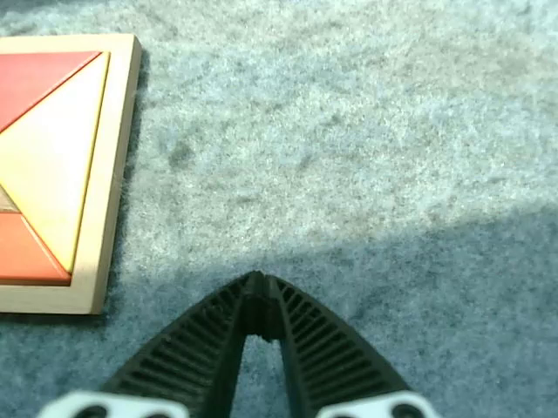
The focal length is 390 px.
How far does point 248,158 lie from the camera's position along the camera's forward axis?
16.3 centimetres

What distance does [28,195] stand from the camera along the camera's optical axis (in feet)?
0.510

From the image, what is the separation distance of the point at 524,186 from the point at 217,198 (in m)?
0.121

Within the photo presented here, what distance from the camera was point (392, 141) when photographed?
0.531 feet

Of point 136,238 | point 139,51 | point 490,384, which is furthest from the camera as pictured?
point 139,51

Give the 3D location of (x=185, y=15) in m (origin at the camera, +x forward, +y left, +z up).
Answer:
(0.186, 0.049, 0.091)

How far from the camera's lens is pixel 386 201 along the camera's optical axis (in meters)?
0.155

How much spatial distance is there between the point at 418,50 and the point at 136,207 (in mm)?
138

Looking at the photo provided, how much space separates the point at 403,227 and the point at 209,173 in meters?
0.081

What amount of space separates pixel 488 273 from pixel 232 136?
0.373 feet

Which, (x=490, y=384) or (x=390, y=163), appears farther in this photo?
(x=390, y=163)

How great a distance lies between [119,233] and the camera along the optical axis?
15.8 centimetres

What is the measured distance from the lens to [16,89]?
0.553ft

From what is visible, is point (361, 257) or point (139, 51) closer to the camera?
point (361, 257)

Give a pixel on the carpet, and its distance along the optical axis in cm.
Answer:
(349, 131), 16.5 cm

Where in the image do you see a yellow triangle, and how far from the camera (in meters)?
(44, 174), 0.157 meters

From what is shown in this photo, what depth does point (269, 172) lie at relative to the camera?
16.1cm

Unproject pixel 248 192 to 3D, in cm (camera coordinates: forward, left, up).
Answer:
(15.9, 1.6, 0.7)

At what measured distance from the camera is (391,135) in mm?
163
